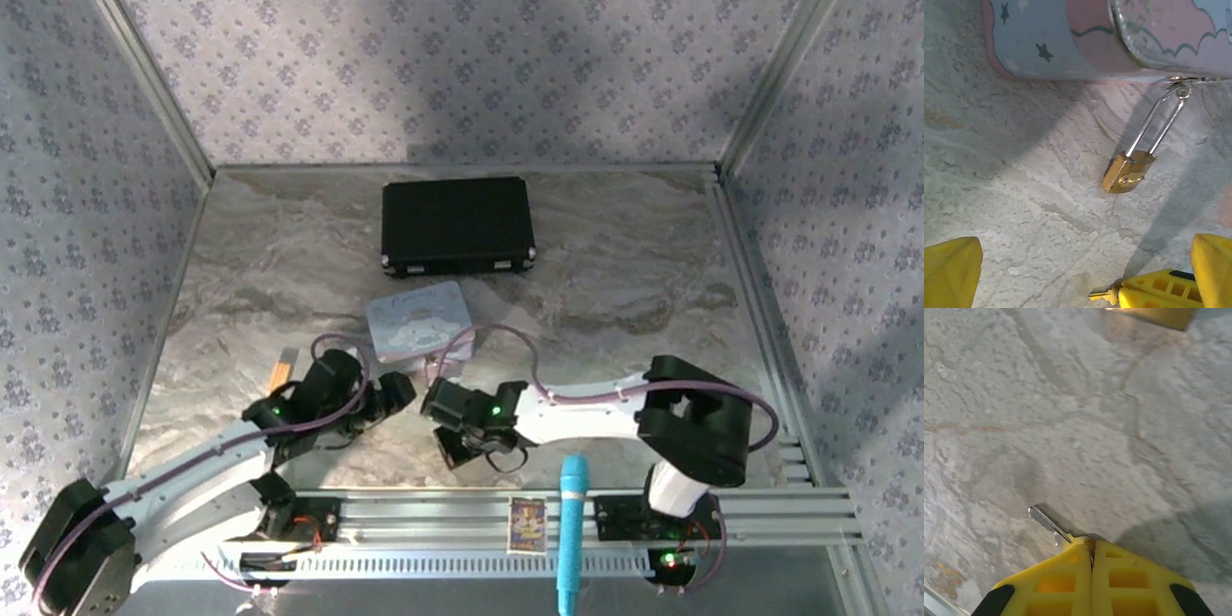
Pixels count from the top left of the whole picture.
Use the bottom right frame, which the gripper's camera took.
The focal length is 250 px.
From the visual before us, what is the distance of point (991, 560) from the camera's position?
0.112 m

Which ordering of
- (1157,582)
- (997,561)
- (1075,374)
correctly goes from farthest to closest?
(997,561) > (1075,374) > (1157,582)

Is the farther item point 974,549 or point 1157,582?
point 974,549

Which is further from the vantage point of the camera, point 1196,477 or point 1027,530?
point 1027,530

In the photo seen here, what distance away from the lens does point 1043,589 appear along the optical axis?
0.072 metres

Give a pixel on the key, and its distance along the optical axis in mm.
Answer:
[1048,525], 101 mm

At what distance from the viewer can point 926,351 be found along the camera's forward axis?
105 millimetres

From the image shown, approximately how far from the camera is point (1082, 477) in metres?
0.094

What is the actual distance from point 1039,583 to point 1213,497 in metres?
0.061

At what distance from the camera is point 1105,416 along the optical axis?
0.288 feet

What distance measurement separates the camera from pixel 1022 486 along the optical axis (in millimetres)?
102

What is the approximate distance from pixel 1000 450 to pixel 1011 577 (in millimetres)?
51

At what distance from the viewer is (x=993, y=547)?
11.1 centimetres

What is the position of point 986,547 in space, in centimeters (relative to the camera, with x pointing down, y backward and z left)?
(3.8, -11.2, 4.0)

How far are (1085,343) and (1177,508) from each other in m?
0.065

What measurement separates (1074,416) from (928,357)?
0.067m

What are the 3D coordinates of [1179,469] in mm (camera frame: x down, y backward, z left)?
(3, -83, -34)

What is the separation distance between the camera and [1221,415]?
7.7 centimetres
